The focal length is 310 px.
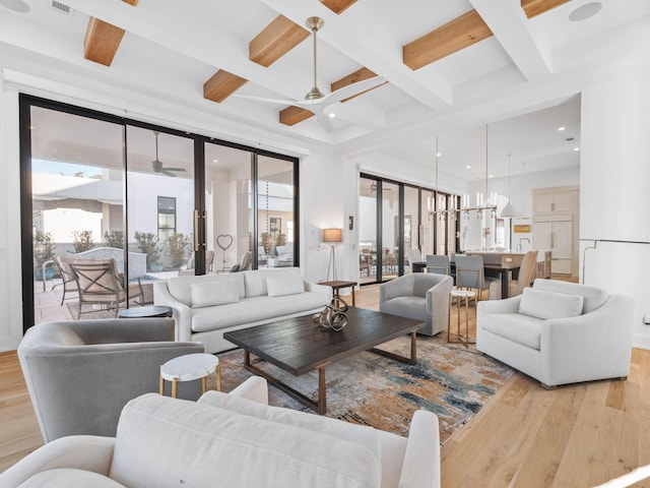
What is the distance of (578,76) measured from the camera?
3.53 m

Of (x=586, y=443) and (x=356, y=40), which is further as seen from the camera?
(x=356, y=40)

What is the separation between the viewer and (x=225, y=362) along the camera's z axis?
3133mm

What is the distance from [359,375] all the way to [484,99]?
388cm

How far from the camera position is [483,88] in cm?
411

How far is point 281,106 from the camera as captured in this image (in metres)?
5.09

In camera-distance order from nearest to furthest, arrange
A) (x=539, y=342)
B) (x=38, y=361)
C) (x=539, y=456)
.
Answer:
(x=38, y=361) < (x=539, y=456) < (x=539, y=342)

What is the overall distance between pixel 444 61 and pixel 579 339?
131 inches

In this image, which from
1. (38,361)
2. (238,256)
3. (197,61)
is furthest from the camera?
(238,256)

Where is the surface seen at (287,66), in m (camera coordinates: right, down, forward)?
(-0.46, -2.20, 3.90)

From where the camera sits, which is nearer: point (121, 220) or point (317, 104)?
point (317, 104)

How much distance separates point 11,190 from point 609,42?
639 cm

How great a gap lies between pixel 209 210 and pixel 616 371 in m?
5.18

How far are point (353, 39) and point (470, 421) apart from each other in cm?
331

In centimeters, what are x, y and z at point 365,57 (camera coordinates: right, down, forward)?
(41, -192, 324)

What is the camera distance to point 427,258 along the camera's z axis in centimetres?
569

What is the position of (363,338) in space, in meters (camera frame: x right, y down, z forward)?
(0.31, 0.77, 2.59)

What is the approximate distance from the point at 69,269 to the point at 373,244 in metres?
6.05

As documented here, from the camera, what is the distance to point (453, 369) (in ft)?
9.50

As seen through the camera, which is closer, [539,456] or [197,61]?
[539,456]

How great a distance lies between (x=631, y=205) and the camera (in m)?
3.41

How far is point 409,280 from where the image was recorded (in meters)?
4.29

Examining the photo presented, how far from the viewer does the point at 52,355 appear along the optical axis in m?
1.51
